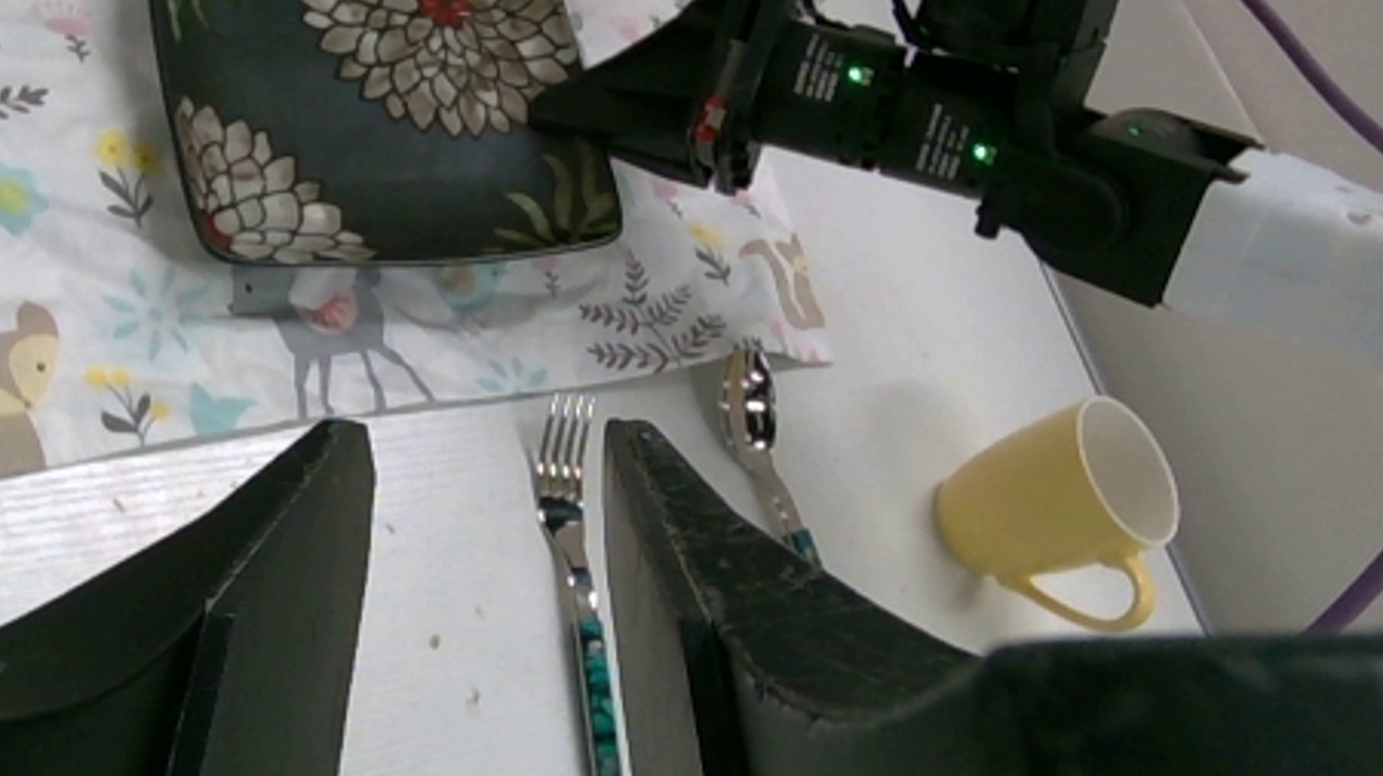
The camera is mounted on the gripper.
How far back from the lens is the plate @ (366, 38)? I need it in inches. That's 21.1 in.
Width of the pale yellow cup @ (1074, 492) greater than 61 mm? Yep.
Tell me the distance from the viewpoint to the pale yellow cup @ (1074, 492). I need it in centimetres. About 59.7 cm.
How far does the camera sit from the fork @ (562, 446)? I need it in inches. I'd estimate 21.2 in.
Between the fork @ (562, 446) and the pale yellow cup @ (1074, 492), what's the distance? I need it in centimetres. I'd say 26.6 cm.
